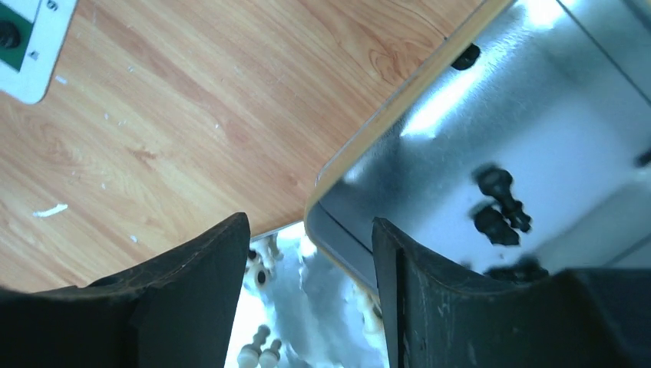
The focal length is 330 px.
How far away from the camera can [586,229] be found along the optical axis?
216 mm

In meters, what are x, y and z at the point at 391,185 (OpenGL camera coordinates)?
(0.045, -0.002, -0.212)

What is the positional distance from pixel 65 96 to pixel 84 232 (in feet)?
0.353

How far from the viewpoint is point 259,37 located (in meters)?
0.206

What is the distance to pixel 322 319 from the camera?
256mm

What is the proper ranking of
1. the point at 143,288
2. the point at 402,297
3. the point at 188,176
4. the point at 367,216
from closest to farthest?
the point at 143,288 < the point at 402,297 < the point at 367,216 < the point at 188,176

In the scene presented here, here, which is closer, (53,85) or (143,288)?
(143,288)

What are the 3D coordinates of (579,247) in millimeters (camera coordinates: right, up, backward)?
(174, -44, -220)

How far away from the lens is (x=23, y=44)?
223mm

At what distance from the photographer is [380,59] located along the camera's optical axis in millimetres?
202

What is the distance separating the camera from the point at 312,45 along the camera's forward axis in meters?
0.204

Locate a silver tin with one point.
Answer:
(430, 115)

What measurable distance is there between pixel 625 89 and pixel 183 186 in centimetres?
28.9

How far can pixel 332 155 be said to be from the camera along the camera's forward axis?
0.223m

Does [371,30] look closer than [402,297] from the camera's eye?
No

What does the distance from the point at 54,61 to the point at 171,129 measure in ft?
0.300

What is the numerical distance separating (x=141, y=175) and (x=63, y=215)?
0.082 meters

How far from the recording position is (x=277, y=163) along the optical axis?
0.751ft
